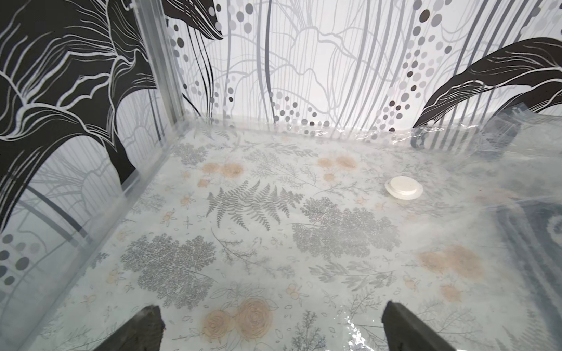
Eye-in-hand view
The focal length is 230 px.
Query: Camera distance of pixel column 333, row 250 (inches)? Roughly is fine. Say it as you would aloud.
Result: Twelve inches
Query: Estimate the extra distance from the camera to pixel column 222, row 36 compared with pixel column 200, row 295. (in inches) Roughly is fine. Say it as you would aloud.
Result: Seven inches
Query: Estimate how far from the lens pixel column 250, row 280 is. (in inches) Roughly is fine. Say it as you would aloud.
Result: Eleven inches
